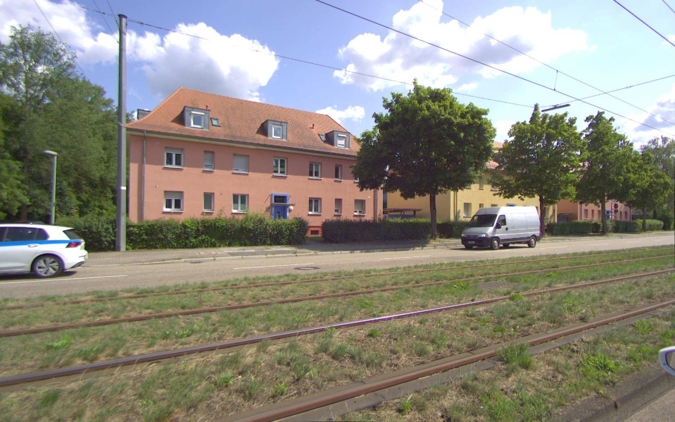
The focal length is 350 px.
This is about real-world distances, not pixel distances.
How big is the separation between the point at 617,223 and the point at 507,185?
24.8m

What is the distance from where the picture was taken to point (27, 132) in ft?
109

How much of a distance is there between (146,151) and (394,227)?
689 inches

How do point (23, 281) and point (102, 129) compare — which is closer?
point (23, 281)

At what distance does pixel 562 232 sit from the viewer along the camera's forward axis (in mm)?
36077

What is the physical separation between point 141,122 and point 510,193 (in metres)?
31.6

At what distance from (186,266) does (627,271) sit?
12.2 m

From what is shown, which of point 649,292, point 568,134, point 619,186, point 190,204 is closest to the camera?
point 649,292

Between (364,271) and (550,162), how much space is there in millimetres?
29825

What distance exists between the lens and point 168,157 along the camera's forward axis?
2750 centimetres

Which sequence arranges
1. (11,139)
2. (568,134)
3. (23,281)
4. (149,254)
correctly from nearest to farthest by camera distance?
(23,281) → (149,254) → (568,134) → (11,139)

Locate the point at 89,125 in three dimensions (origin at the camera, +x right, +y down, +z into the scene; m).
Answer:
(-34.51, -11.74, 47.69)

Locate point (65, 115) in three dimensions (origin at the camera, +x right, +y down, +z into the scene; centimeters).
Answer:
(-2964, -1021, 3734)

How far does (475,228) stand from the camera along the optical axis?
2026cm

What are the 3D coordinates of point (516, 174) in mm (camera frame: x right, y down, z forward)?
(16717, -3504, 32853)

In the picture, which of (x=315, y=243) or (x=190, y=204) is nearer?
(x=315, y=243)

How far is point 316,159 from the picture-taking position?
29422mm

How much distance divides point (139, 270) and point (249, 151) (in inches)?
688

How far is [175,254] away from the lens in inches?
554

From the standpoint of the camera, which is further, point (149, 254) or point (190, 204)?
point (190, 204)

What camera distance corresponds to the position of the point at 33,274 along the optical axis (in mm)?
9317

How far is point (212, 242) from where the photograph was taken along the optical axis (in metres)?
18.7

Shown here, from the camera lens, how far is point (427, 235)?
81.3 ft
